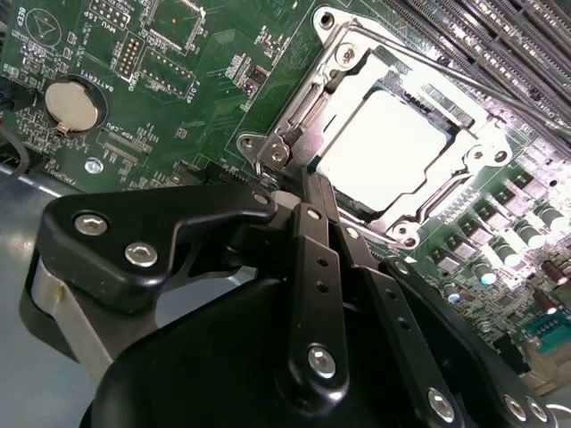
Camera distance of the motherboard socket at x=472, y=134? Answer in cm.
Somewhere near 14.3 centimetres.

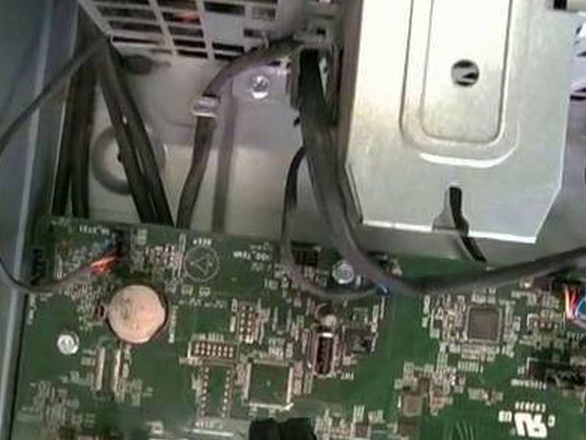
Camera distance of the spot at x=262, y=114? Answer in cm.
Somewhere near 22.5 centimetres.

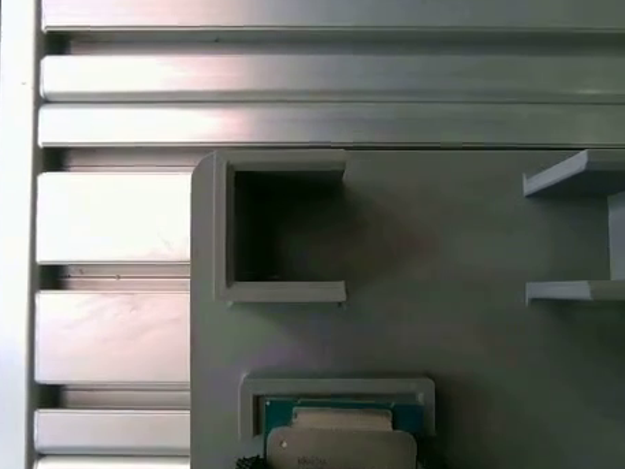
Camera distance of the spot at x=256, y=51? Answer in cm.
Somewhere near 18.9 centimetres.

